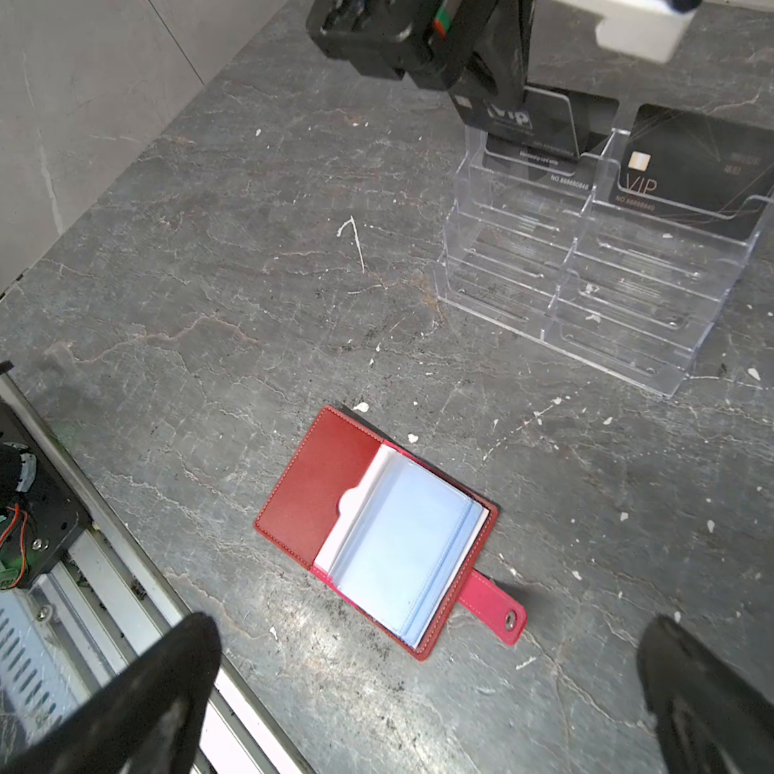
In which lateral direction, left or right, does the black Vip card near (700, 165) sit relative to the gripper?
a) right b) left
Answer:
a) right
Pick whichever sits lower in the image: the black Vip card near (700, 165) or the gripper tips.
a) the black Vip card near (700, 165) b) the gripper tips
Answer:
b) the gripper tips
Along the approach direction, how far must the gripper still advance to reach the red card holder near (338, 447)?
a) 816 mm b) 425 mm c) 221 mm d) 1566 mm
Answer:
c) 221 mm
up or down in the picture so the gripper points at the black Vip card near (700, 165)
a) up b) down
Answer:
a) up
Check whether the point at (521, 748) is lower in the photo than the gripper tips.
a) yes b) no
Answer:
a) yes
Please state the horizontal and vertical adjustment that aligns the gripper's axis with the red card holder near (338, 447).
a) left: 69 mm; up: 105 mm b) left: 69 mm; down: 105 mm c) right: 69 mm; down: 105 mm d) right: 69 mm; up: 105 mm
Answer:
b) left: 69 mm; down: 105 mm
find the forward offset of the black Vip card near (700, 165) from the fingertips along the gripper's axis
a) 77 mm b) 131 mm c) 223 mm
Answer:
c) 223 mm
